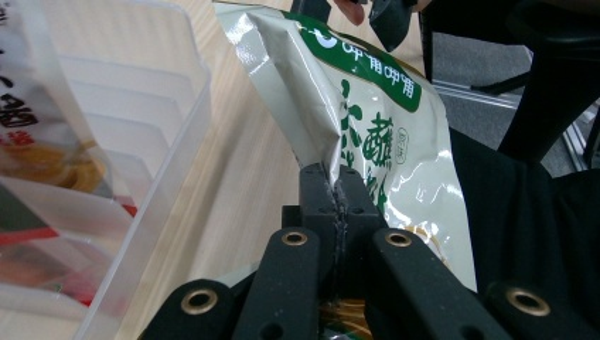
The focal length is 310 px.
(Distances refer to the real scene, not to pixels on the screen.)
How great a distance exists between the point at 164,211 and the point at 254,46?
0.490ft

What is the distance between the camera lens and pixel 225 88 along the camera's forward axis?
30.7 cm

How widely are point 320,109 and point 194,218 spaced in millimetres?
158

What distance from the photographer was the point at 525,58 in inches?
61.69

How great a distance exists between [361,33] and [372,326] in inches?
15.00

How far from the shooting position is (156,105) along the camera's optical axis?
0.259 m

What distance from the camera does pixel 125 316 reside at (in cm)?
18.3

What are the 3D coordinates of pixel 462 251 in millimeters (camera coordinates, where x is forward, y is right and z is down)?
(133, 70, 35)

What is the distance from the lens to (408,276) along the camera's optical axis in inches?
2.37

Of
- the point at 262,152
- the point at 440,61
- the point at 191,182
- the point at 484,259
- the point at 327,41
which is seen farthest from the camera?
the point at 440,61

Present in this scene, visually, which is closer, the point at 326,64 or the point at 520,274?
the point at 326,64

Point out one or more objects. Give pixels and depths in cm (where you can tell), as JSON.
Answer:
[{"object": "bag", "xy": [368, 121], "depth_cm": 12.3}, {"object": "clear rack", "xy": [133, 142]}]

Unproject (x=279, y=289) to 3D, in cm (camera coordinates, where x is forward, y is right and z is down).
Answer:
(5.7, -0.4, 2.2)

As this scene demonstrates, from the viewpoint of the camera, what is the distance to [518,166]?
36.0cm

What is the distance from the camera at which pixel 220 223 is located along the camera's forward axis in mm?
222

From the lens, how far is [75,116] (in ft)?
0.454

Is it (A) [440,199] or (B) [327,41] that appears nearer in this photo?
(B) [327,41]

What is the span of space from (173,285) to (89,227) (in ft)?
0.198
